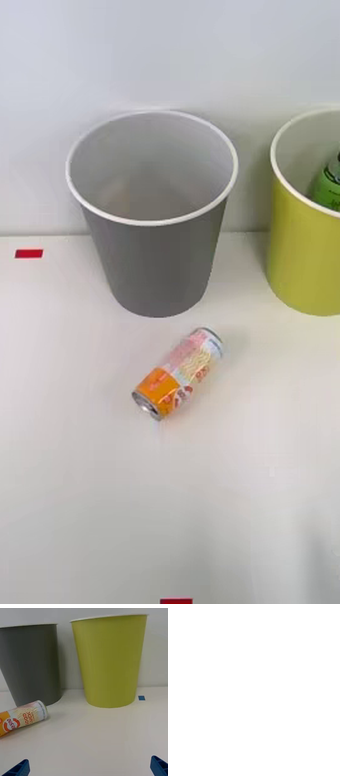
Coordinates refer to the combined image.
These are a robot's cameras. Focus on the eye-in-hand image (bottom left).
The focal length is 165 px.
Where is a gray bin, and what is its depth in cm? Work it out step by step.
Position in the image: (28, 661)
Edges: (0, 668), (58, 663)
Size in pixels = √((58 - 0)² + (668 - 663)²) = 58 px
Physical size ≈ 16.6 cm
Distance from the camera = focal length · physical size / size in pixels = 165 · 16.6 / 58 = 47.2 cm
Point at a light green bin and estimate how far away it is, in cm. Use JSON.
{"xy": [109, 660], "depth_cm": 40.0}
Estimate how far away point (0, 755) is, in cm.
32.0
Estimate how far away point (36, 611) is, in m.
0.516
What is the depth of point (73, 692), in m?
0.605
